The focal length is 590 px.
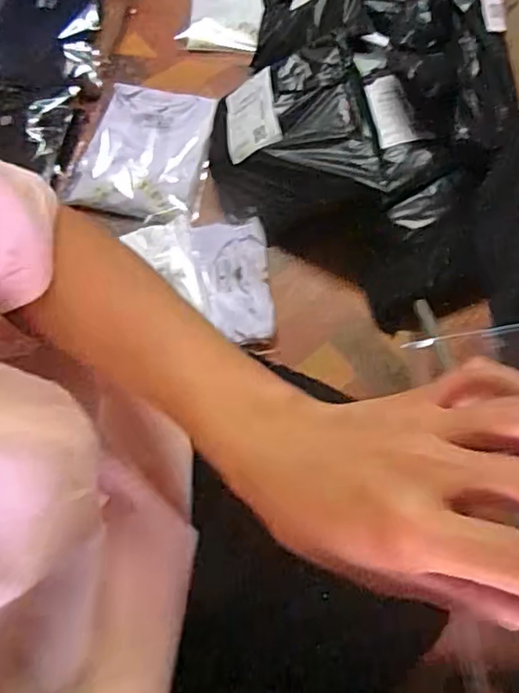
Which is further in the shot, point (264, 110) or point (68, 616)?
point (264, 110)

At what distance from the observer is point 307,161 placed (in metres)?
0.885

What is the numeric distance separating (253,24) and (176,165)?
1.321ft

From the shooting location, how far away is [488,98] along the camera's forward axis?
32.25 inches

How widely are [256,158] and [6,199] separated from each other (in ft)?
2.295

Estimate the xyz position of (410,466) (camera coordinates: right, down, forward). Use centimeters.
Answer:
(5.5, 3.7, 22.7)

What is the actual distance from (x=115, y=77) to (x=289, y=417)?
111.0 centimetres

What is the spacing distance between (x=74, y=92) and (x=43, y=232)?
93.2cm

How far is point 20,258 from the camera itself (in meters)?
0.304

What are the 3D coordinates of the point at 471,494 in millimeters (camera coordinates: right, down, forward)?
(75, 46, 223)

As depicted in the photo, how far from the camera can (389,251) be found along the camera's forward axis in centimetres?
98.0

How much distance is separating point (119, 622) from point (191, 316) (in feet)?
0.551

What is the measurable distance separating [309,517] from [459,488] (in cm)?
6.0

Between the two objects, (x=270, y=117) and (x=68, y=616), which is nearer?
(x=68, y=616)

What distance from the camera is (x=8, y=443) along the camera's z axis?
0.282 metres

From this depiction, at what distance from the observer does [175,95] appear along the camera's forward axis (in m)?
1.110

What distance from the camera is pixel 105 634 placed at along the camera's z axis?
378 millimetres

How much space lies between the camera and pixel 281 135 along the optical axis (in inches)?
35.18

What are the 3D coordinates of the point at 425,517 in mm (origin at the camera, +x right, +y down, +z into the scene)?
(58, 52, 221)

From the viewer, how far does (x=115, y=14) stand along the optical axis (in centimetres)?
114.6
